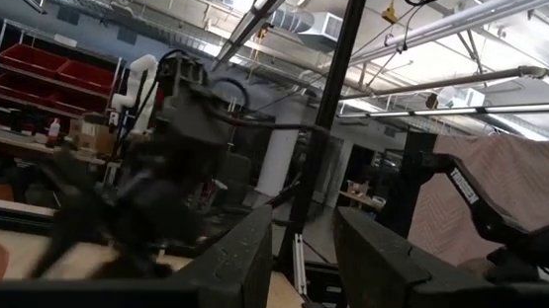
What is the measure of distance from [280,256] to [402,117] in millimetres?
4562

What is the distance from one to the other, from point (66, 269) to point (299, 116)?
14.958 feet

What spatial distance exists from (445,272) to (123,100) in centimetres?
268.9

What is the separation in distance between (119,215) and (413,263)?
11.63 inches

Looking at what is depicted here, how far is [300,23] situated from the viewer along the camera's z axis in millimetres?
3471

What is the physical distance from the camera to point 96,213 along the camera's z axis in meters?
0.297

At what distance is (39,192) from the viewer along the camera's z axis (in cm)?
252.3

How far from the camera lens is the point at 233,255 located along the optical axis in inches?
2.70

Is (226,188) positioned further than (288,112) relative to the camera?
No

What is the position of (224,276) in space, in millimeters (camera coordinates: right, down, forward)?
(-9, 23, 59)

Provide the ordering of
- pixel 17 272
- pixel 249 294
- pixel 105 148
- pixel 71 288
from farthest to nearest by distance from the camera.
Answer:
pixel 105 148 → pixel 17 272 → pixel 249 294 → pixel 71 288

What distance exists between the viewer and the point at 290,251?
786 mm

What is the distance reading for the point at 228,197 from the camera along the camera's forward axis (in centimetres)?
323.5

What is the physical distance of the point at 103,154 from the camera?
2536 mm

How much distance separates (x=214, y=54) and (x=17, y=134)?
2767mm

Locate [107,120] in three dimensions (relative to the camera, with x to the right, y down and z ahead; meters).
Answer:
(-1.324, -0.261, 2.543)

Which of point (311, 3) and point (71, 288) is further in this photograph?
point (311, 3)

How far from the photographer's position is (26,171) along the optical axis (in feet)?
7.896

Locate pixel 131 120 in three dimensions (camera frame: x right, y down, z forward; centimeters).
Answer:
(-111.5, -25.6, 249.9)

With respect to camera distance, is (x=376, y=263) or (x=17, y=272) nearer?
(x=376, y=263)

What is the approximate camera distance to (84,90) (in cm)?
328.8

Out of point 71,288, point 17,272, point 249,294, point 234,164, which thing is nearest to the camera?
point 71,288

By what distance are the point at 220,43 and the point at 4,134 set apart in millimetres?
2903
